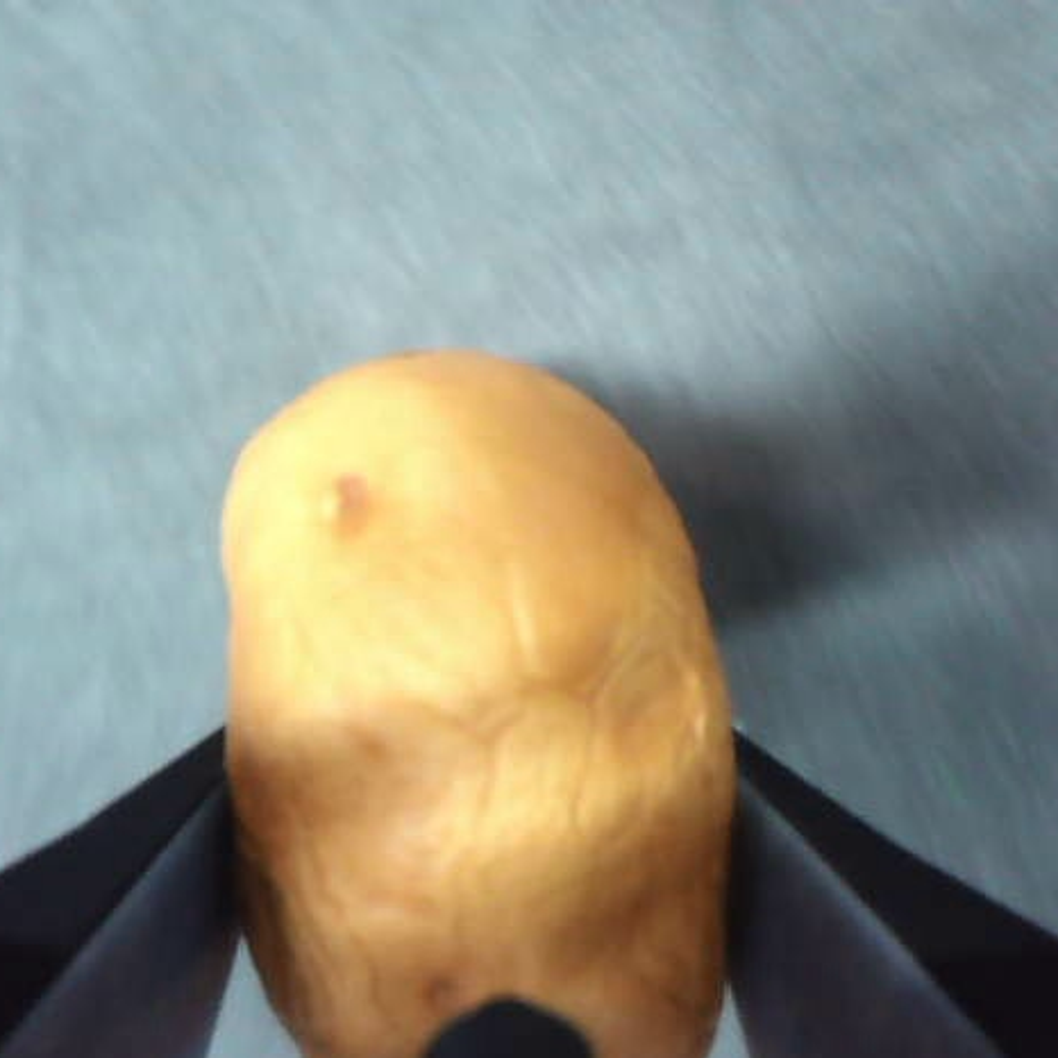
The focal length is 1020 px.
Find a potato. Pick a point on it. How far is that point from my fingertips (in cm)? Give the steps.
Where the fingertips would meet: pixel (503, 787), depth ≈ 12.3 cm
Potato: pixel (468, 682), depth ≈ 8.4 cm
Forward = object depth - fingertip depth = 8.4 - 12.3 = -3.9 cm
Right of the fingertips ≈ -0.3 cm
Down from the fingertips ≈ -1.8 cm
Distance = √(forward² + right² + down²) = √((-3.9)² + (-0.3)² + (-1.8)²) = 4.3 cm
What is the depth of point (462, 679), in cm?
8.4
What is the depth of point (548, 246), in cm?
14.4
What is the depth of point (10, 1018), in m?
0.068
